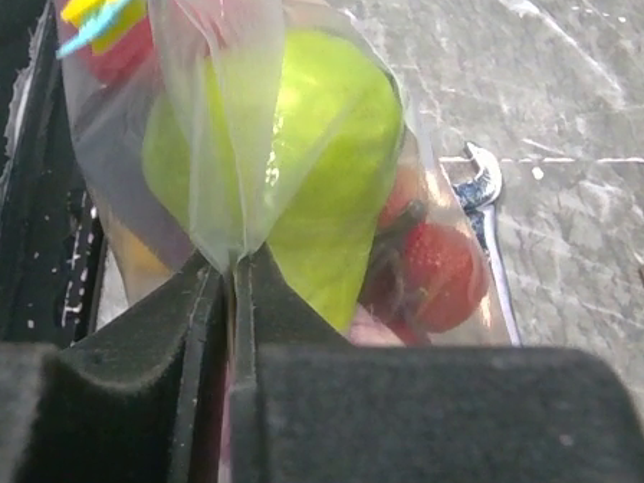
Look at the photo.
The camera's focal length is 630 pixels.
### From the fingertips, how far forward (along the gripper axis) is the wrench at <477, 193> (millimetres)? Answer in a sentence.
The axial distance from the jaws to the wrench at <477, 193> is 138 millimetres.

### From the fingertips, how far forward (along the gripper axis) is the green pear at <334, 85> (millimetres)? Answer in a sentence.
The axial distance from the jaws to the green pear at <334, 85> is 38 millimetres.

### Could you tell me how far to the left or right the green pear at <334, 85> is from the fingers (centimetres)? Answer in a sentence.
Measured sideways from the fingers, the position of the green pear at <334, 85> is 2.5 centimetres to the right.

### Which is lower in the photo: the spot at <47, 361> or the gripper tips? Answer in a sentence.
The spot at <47, 361> is lower in the photo.

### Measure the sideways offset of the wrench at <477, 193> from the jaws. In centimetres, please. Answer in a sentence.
The side offset from the fingertips to the wrench at <477, 193> works out to 13.1 centimetres to the right.

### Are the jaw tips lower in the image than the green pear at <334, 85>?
Yes.

